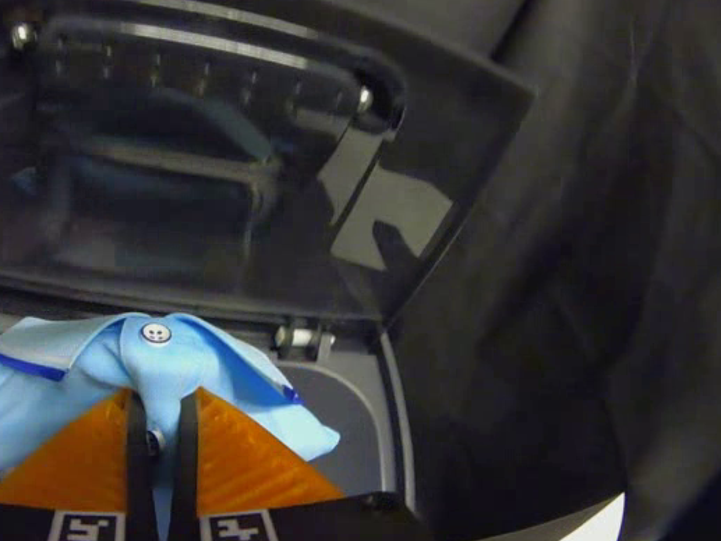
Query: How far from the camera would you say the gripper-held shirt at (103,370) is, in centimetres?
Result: Around 13.4 centimetres.
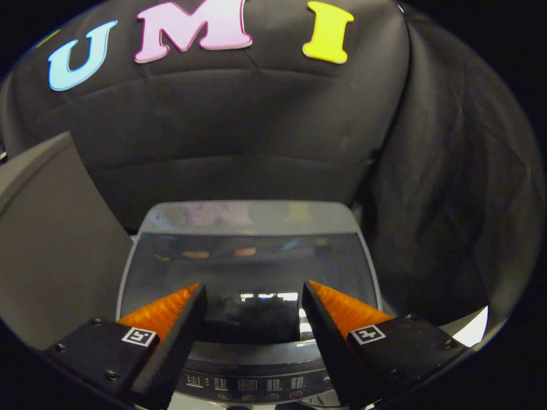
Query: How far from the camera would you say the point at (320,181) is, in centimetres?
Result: Around 88.6 centimetres.
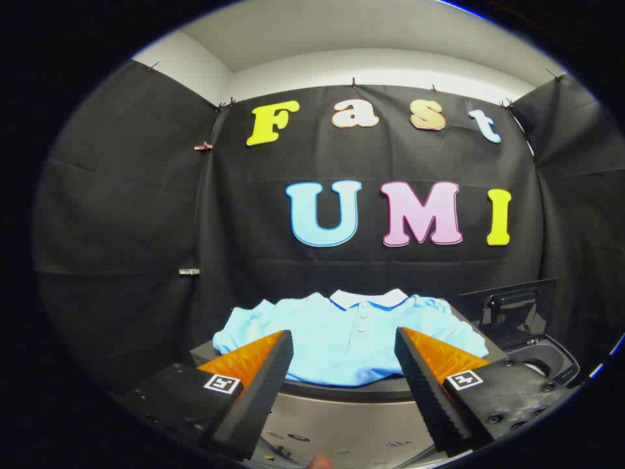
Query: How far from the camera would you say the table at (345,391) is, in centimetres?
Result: Around 12.8 centimetres.
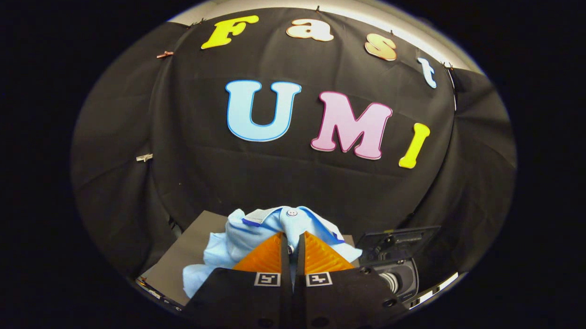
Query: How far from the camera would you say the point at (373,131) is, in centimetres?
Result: Around 62.9 centimetres.
